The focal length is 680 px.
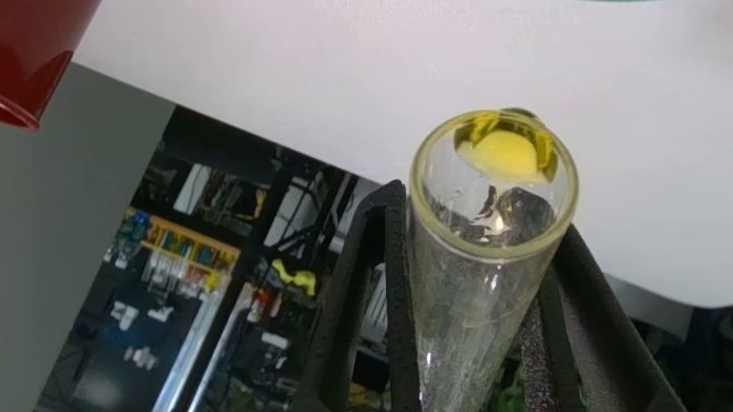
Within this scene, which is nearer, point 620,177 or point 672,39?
point 672,39

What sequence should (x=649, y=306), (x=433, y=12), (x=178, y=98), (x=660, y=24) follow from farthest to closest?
(x=649, y=306) > (x=178, y=98) > (x=433, y=12) > (x=660, y=24)

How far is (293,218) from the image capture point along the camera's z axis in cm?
254.8

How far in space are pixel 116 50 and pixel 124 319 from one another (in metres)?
3.936

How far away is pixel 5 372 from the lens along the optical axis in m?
0.793

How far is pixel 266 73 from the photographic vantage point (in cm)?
39.4

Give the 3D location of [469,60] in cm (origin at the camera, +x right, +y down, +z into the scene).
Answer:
(4.2, -5.8, 27.5)

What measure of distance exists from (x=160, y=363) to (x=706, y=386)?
315.1 cm

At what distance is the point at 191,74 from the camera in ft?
1.487

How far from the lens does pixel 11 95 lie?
25.0 centimetres

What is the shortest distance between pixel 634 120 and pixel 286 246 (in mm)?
1970

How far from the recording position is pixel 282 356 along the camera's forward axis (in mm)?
2752

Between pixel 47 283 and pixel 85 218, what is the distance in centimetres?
9.0

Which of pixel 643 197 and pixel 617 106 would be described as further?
pixel 643 197

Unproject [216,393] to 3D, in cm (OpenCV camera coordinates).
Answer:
(-68.7, 87.2, 316.1)

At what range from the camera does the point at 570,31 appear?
22.5 centimetres

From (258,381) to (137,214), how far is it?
83.4 centimetres

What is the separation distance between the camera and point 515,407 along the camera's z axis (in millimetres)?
2414

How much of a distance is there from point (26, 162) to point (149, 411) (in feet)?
12.646

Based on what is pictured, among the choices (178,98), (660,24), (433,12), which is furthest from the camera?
(178,98)

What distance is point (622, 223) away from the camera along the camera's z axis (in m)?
0.384

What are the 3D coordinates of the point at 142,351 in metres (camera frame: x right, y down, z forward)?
(-1.335, 0.878, 4.131)

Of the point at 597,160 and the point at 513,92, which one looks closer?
the point at 513,92
